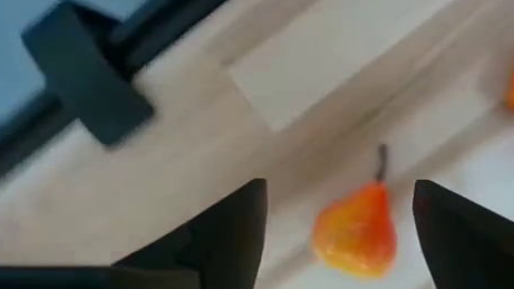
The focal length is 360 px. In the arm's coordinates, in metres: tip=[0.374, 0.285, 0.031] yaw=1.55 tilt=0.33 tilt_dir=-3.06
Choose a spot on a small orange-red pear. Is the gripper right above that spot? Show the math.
Small orange-red pear: pixel (356, 228)
Spot straight below the gripper: (337, 177)
Offset right in the image ≈ 0.005 m
Offset up in the image ≈ -0.015 m
Image right, in the arm's axes = (cos(yaw), sin(yaw)) = (cos(1.55), sin(1.55)) = (0.021, 1.000)
Image up, in the arm's axes = (-sin(yaw), cos(yaw)) = (-1.000, 0.021)
Move = offset right × image right + offset up × image up = 0.005 × (0.021, 1.000) + (-0.015) × (-1.000, 0.021) = (0.015, 0.005) m
Target = tip + move = (0.374, 0.285) + (0.015, 0.005) = (0.389, 0.290) m
Length of the move = √(0.015² + 0.005²) = 0.016 m
Lined up (within 0.02 m)? 0.016 < 0.02, so yes
